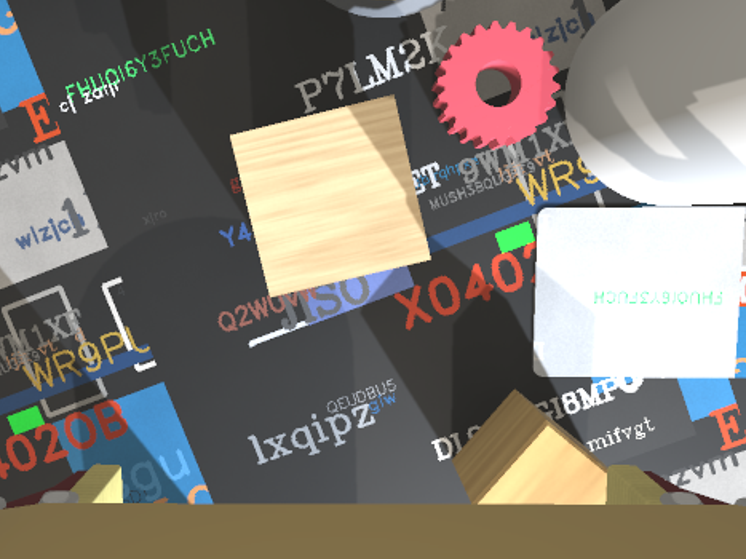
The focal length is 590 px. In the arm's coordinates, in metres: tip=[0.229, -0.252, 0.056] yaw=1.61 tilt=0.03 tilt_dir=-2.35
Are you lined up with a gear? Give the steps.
Gear: pixel (519, 74)
Spot straight below the gripper: (355, 404)
Gap right in the image ≈ 0.047 m
Gap up in the image ≈ 0.102 m
Image right, in the arm's axes = (cos(yaw), sin(yaw)) = (cos(1.61), sin(1.61)) = (-0.039, 0.999)
Image up, in the arm's axes = (-sin(yaw), cos(yaw)) = (-0.999, -0.039)
Move = gap right · image right + gap up · image up = 0.047 · (-0.039, 0.999) + 0.102 · (-0.999, -0.039) = (-0.104, 0.043) m
Goal = tip + move = (0.229, -0.252) + (-0.104, 0.043) = (0.125, -0.209) m
Distance to move = √((-0.104)² + 0.043²) = 0.113 m
Lined up (within 0.02 m)? 0.113 ≥ 0.02, so no
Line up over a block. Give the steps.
Block: pixel (527, 460)
Spot straight below the gripper: (355, 404)
Gap right in the image ≈ 0.046 m
Gap up in the image ≈ -0.006 m
Image right, in the arm's axes = (cos(yaw), sin(yaw)) = (cos(1.61), sin(1.61)) = (-0.039, 0.999)
Image up, in the arm's axes = (-sin(yaw), cos(yaw)) = (-0.999, -0.039)
Move = gap right · image right + gap up · image up = 0.046 · (-0.039, 0.999) + (-0.006) · (-0.999, -0.039) = (0.004, 0.046) m
Goal = tip + move = (0.229, -0.252) + (0.004, 0.046) = (0.233, -0.206) m
Distance to move = √(0.004² + 0.046²) = 0.046 m
Lined up before the move (within 0.02 m)? 0.046 ≥ 0.02, so no
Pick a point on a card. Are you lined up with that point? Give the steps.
Card: pixel (674, 291)
Spot straight below the gripper: (355, 404)
Gap right in the image ≈ 0.100 m
Gap up in the image ≈ 0.037 m
Image right, in the arm's axes = (cos(yaw), sin(yaw)) = (cos(1.61), sin(1.61)) = (-0.039, 0.999)
Image up, in the arm's axes = (-sin(yaw), cos(yaw)) = (-0.999, -0.039)
Move = gap right · image right + gap up · image up = 0.100 · (-0.039, 0.999) + 0.037 · (-0.999, -0.039) = (-0.041, 0.098) m
Goal = tip + move = (0.229, -0.252) + (-0.041, 0.098) = (0.188, -0.154) m
Distance to move = √((-0.041)² + 0.098²) = 0.106 m
Lined up (within 0.02 m)? 0.106 ≥ 0.02, so no
